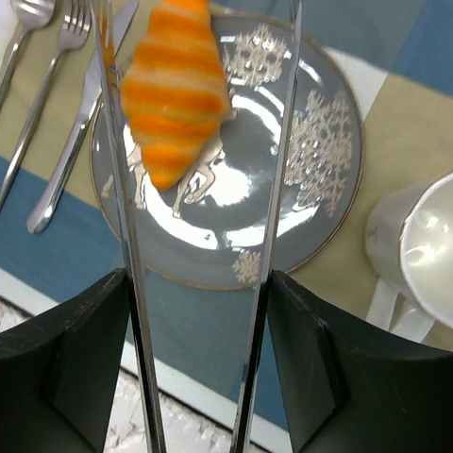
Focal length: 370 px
Which one, the white mug or the orange croissant-shaped bread, is farther from the gripper's fingertips?
a) the orange croissant-shaped bread
b) the white mug
b)
If the robot picked up the orange croissant-shaped bread, which way would it have to carry it in the image to reach the grey reindeer plate at (201, 228), down or up?
a) down
b) up
a)
Would going 7 centimeters forward take the gripper's fingertips beyond the grey reindeer plate at (201, 228)?
a) No
b) Yes
a)
If the robot picked up the grey reindeer plate at (201, 228), would it need to carry it left or right to reach the white mug?
a) right
b) left
a)
